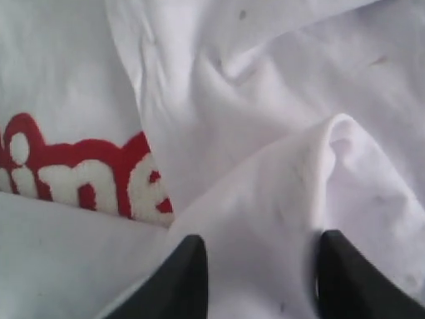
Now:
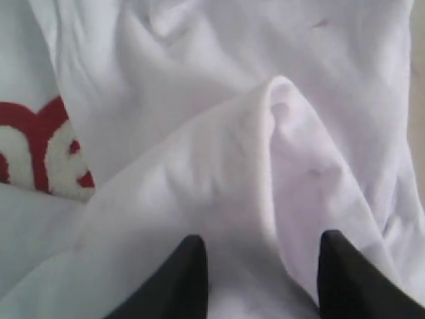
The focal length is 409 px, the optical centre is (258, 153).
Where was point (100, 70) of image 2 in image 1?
[178, 109]
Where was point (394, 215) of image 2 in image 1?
out of view
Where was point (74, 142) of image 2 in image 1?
[154, 172]
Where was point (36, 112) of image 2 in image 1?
[120, 146]
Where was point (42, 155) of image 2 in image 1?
[126, 184]
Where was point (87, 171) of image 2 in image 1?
[166, 198]
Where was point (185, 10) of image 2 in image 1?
[254, 54]
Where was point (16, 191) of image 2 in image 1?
[103, 217]
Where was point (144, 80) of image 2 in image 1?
[217, 117]
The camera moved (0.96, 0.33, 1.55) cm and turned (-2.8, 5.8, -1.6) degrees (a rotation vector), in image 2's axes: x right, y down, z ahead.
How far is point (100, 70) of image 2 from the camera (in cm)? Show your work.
In image 1: (178, 109)
Lens distortion: small
Without the rotation = (178, 109) rotated by (2.8, -5.8, 1.6) degrees = (135, 84)
Disparity in x = 135 - 100 = 35 px
Pixels from centre = 135 - 258 = -123 px
Depth = (focal length · move right - pixels from centre · move ahead) / disparity = (409 · 0.96 - (-123) · 1.55) / 35 = (392.64 - (-190.65)) / 35 = 583.29 / 35 = 16.7 cm
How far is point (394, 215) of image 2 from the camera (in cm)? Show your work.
In image 1: out of view, so can't triangulate
Estimated depth ≈ 14.4 cm
